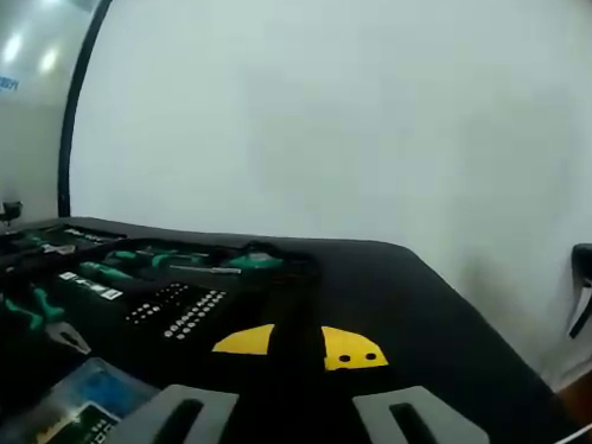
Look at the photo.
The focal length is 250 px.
[request] How far off is the spot at pixel <243, 48> from whoever took this picture (centimeters)? Format: JSON
[reply] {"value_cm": 53.3}
[request] Which is nearest the camera out of the spot at pixel <335, 298> and the spot at pixel <342, 236>? Format: JSON
[reply] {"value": "spot at pixel <335, 298>"}
[request] Checking: how far is the spot at pixel <492, 114> from my camera right now (centimeters)? Format: JSON
[reply] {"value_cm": 44.7}
